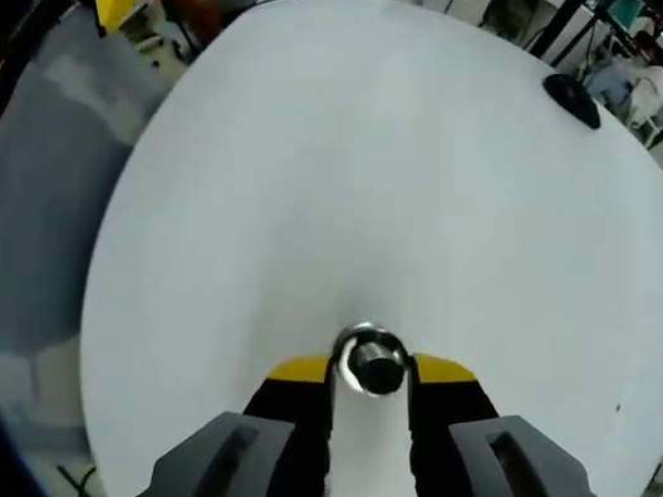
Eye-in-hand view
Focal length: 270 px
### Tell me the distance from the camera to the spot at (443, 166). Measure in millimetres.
183

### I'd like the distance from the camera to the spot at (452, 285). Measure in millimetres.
164

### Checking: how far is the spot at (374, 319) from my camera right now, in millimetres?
160

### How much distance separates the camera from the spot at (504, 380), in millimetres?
148

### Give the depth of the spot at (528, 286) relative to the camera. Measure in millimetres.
163

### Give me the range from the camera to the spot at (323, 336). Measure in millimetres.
158

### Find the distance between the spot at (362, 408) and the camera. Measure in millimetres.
148

